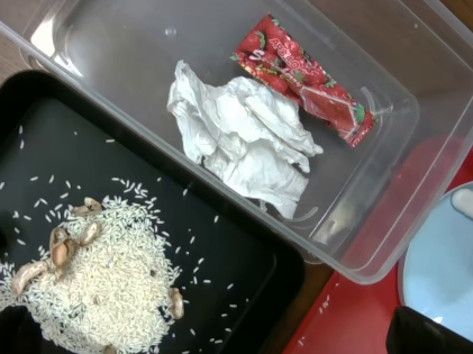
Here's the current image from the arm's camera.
**Question:** Lateral offset direction of the plate at (452, 289) relative to the TCP: left or right?
**Answer:** Right, judging by the image.

**Question:** find the forward offset of the plate at (452, 289) from the fingertips along the approach axis
**Answer:** Still 21.7 centimetres.

